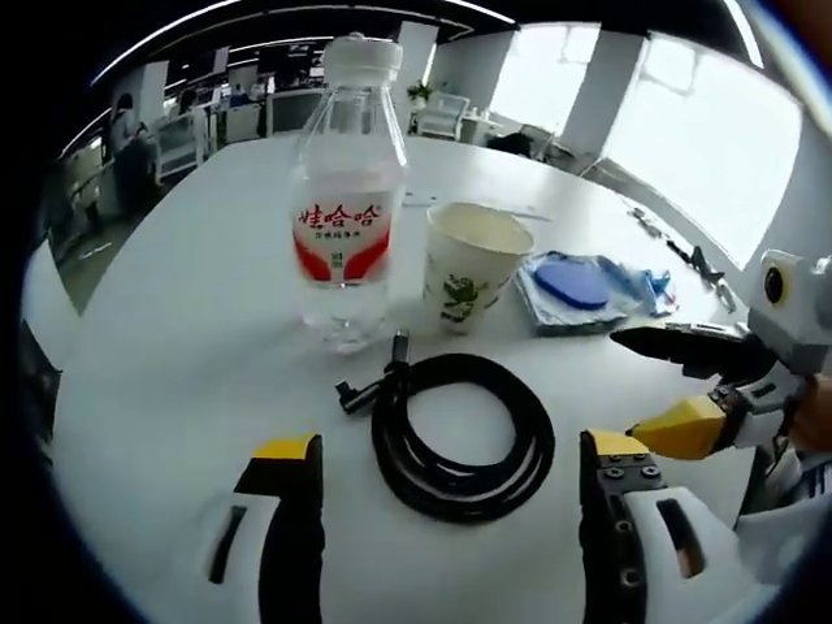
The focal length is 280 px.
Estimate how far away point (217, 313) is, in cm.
16.5
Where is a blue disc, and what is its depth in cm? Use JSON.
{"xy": [579, 285], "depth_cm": 28.4}
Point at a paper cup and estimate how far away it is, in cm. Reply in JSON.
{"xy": [460, 282], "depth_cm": 17.0}
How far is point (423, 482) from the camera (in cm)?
12.6
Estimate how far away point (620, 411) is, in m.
0.19
